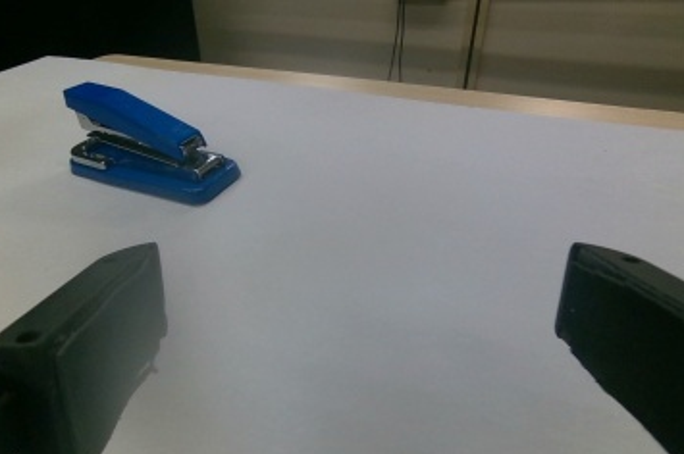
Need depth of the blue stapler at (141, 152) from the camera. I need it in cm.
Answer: Roughly 29.0 centimeters
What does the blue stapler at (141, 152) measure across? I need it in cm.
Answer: Roughly 5.5 centimeters
